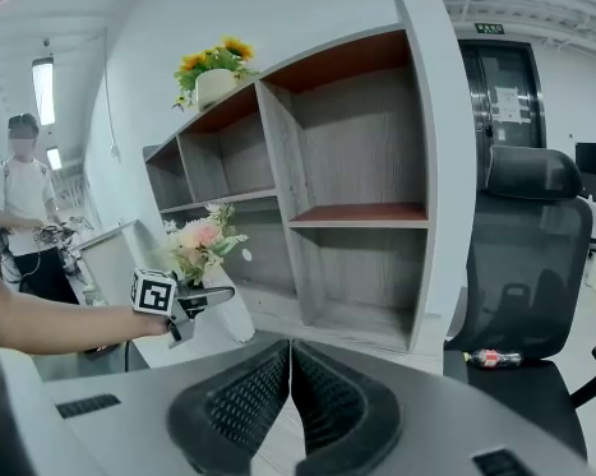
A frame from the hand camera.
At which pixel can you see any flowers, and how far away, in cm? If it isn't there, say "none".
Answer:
(197, 243), 32.3cm
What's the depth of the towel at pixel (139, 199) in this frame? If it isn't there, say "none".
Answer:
none
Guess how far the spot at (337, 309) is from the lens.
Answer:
49.4cm.
